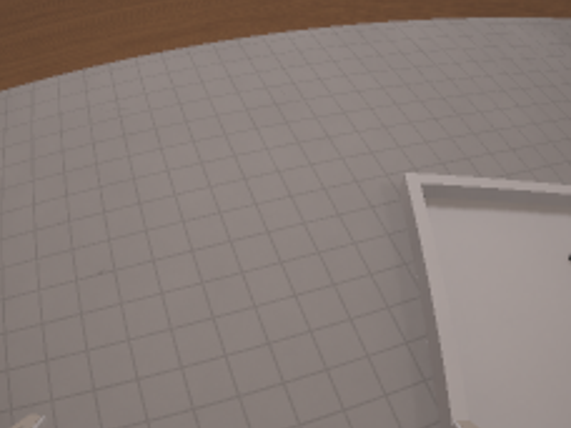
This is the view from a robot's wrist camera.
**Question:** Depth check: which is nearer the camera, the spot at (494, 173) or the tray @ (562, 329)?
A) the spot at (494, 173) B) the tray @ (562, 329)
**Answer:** B

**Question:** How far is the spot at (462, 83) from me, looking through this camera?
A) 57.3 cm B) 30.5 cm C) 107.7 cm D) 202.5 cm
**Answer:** B

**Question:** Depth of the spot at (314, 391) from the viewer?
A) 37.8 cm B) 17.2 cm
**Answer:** B

